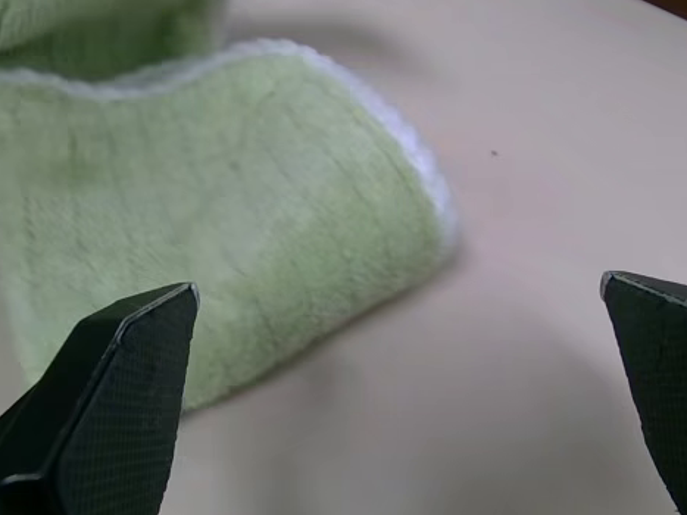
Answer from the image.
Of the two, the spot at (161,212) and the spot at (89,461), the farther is the spot at (161,212).
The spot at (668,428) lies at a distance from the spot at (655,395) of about 0.2 in.
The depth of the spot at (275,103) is 7.2 in.
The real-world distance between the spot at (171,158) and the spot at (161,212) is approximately 0.9 in.
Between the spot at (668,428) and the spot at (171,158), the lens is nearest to the spot at (668,428).
